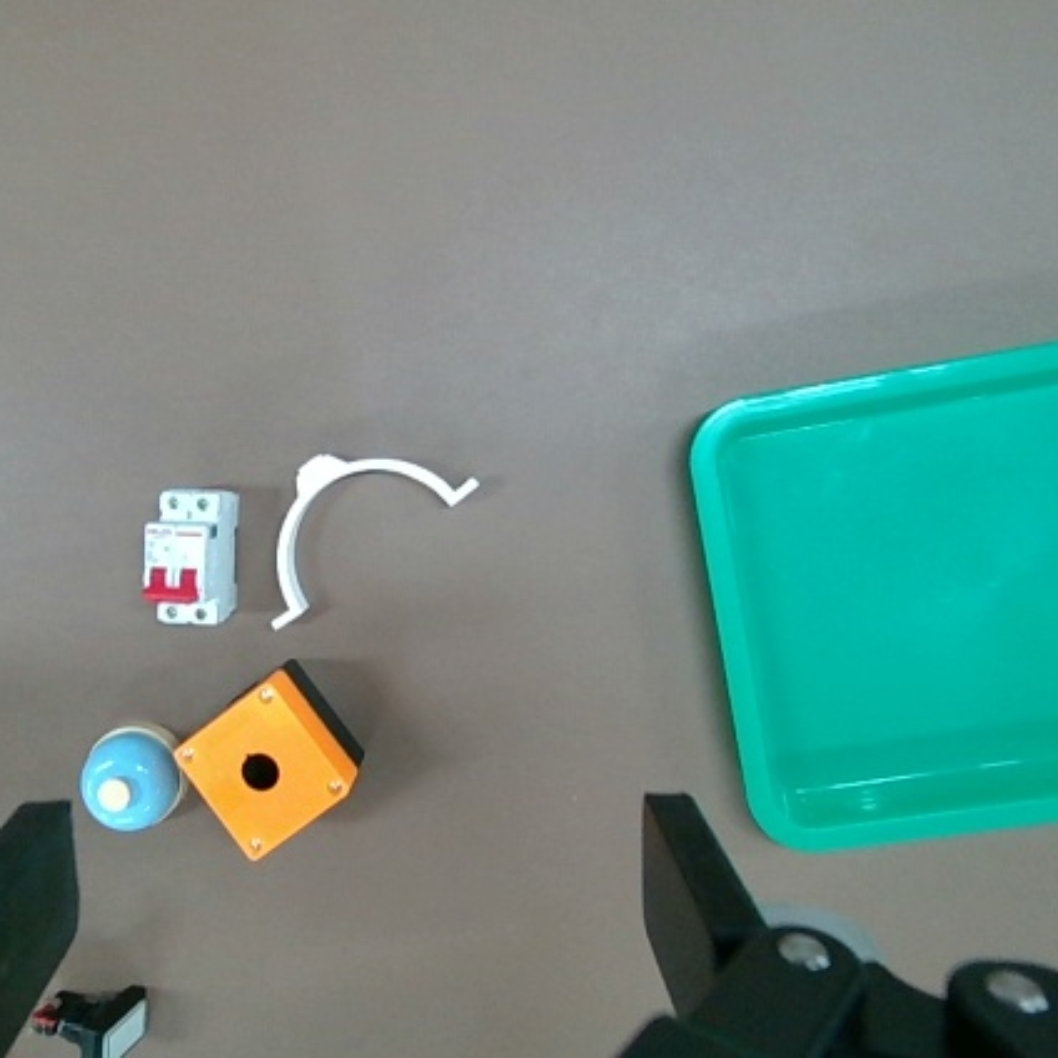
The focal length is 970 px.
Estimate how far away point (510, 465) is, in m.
0.583
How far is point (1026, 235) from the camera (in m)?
0.548
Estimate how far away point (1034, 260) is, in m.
0.548
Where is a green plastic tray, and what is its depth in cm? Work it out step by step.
Pixel: (961, 552)
Edge pixels: (948, 362), (1019, 823)
Size in the image = √((1019 - 948)² + (823 - 362)²) = 466 px
Physical size ≈ 26.3 cm
Depth = focal length × physical size / size in the image = 970 × 26.3 / 466 = 54.7 cm
